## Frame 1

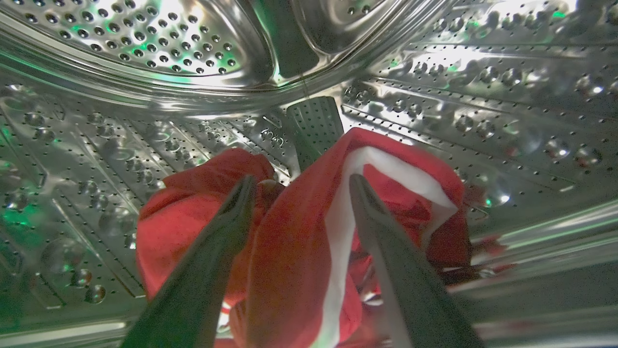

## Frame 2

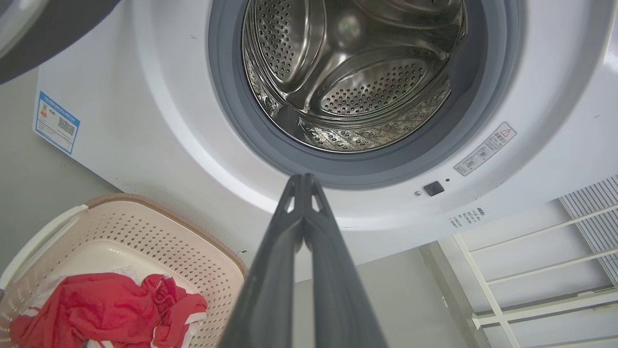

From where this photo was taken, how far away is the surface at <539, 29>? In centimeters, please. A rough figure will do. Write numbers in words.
Twenty-two centimetres
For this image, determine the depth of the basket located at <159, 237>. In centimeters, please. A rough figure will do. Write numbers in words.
Forty-two centimetres
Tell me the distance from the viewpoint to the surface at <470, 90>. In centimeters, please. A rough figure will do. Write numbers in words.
Twenty-eight centimetres
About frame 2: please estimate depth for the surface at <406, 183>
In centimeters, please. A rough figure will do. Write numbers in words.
Thirty-six centimetres
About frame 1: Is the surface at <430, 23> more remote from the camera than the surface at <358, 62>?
No
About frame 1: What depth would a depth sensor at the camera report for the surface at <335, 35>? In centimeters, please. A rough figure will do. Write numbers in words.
Thirty centimetres
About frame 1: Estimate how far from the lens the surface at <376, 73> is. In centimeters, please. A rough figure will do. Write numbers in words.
Thirty-one centimetres
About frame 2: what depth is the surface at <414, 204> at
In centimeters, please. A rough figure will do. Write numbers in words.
Thirty-eight centimetres
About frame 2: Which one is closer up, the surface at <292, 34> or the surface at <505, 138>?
The surface at <505, 138>
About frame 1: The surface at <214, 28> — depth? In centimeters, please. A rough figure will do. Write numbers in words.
Twenty-seven centimetres
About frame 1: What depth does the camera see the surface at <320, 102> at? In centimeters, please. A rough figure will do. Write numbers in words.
Thirty-two centimetres
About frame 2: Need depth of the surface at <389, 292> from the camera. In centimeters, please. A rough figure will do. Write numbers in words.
One hundred one centimetres
